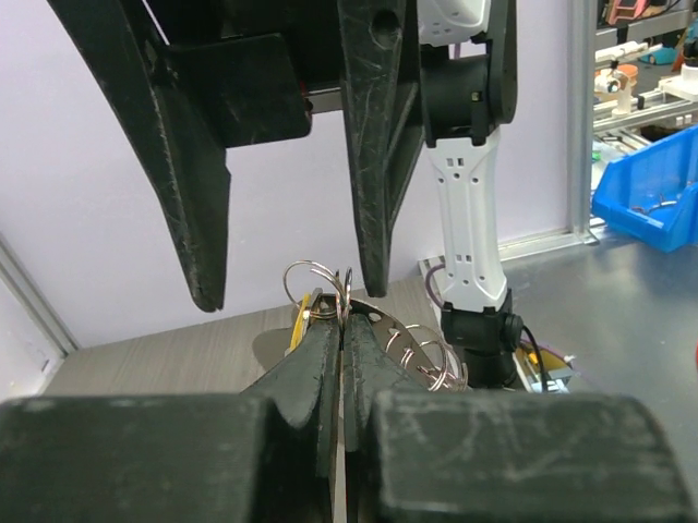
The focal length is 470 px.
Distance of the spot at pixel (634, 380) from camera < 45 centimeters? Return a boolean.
False
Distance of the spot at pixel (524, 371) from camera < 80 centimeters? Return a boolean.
True
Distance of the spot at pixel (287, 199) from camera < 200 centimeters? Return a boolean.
True
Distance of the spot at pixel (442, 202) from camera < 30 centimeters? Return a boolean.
False
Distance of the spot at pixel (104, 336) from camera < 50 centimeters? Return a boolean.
False
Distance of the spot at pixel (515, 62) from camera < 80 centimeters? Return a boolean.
True
